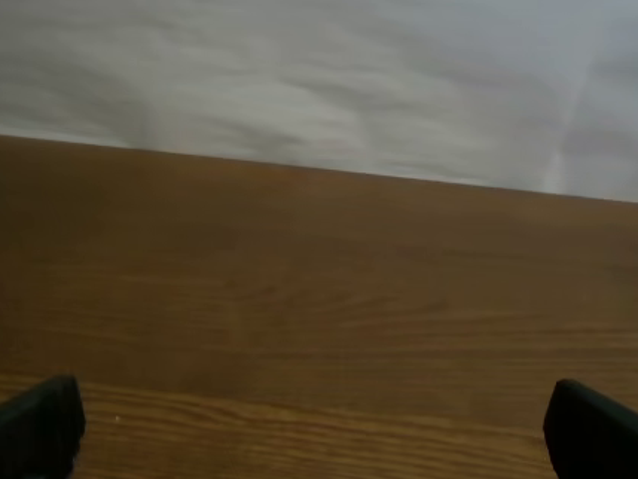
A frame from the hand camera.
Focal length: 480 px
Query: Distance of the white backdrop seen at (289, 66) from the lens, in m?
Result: 0.574 metres.
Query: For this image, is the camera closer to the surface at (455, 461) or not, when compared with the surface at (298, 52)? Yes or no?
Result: Yes.
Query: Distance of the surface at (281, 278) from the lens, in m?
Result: 0.421 metres.
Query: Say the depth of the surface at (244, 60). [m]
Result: 0.573 metres.
